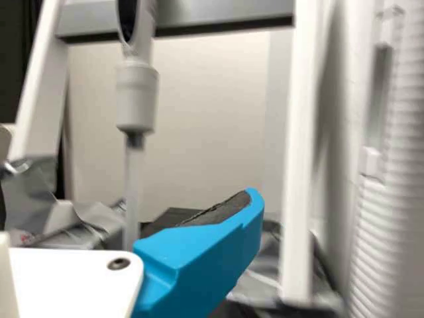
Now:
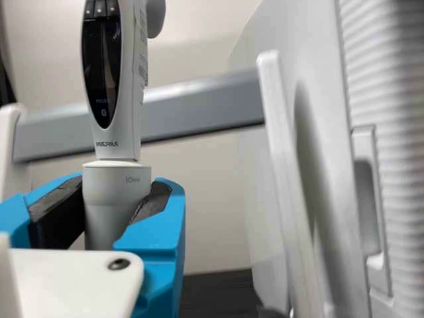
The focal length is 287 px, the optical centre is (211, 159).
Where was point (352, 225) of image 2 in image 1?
[359, 123]
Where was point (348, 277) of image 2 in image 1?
[345, 178]
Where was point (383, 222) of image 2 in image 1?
[388, 109]
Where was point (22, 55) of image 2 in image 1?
out of view
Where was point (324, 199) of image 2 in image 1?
[339, 106]
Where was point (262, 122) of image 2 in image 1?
[290, 20]
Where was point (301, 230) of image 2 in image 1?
[307, 120]
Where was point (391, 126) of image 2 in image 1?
[416, 3]
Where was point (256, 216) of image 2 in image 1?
[272, 152]
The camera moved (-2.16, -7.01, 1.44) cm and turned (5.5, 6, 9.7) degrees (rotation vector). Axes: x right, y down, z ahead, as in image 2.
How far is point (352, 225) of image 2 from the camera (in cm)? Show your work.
In image 1: (359, 123)
Lens distortion: small
Corrected for the turn = (359, 123) rotated by (-5.5, -6, -9.7) degrees = (316, 131)
Parallax in y = 131 - 225 = -94 px
Pixels from centre = 131 - 159 = -28 px
Depth = (focal length * move down - pixels from centre * move ahead) / parallax = (287 * (-7.01) - (-28) * 1.44) / (-94) = (-2011.87 - (-40.32)) / (-94) = -1971.55 / (-94) = 21.0 cm
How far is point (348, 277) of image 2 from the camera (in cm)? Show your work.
In image 1: (345, 178)
Lens distortion: small
Corrected for the turn = (345, 178) rotated by (-5.5, -6, -9.7) degrees = (314, 185)
Parallax in y = 185 - 277 = -92 px
Pixels from centre = 185 - 159 = 26 px
Depth = (focal length * move down - pixels from centre * move ahead) / parallax = (287 * (-7.01) - 26 * 1.44) / (-92) = (-2011.87 - 37.44) / (-92) = -2049.31 / (-92) = 22.3 cm
